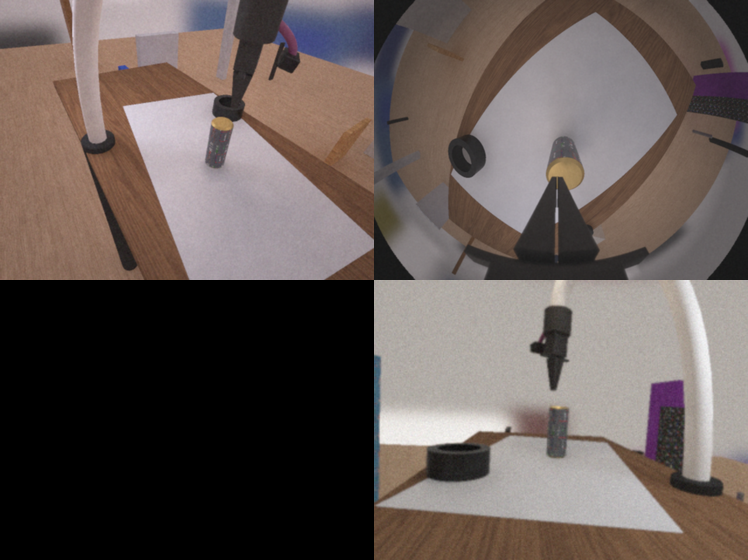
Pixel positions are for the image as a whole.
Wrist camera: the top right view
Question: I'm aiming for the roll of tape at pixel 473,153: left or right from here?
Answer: Left.

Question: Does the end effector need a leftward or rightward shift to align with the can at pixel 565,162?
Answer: Right.

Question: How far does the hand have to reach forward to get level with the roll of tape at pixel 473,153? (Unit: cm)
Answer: 13.5 cm.

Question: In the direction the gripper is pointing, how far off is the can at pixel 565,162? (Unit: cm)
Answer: 4.0 cm.

